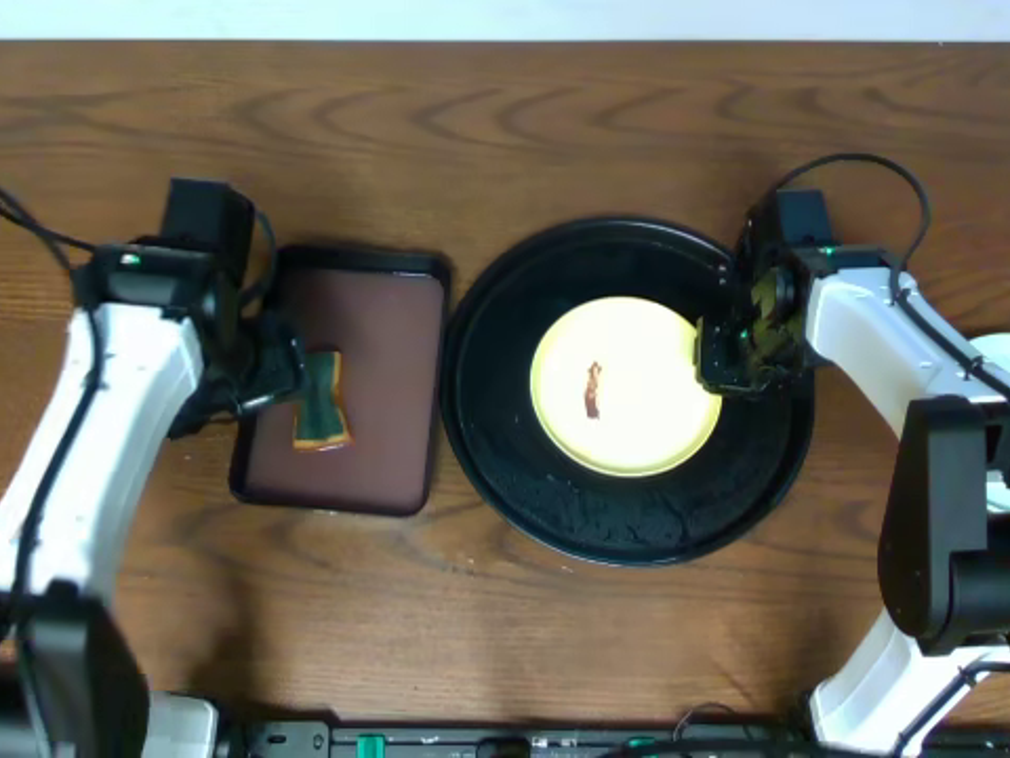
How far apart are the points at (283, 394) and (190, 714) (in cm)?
23.5
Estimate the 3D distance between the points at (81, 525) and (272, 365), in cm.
29.8
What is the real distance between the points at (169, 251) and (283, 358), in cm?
17.7
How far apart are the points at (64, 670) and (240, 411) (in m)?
0.338
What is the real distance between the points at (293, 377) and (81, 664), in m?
0.344
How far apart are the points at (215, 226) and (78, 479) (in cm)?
22.5
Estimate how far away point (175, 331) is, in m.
0.530
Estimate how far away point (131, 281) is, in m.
0.551
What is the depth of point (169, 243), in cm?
62.7
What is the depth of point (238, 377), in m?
0.694
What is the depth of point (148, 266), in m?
0.559
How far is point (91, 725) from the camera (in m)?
0.422
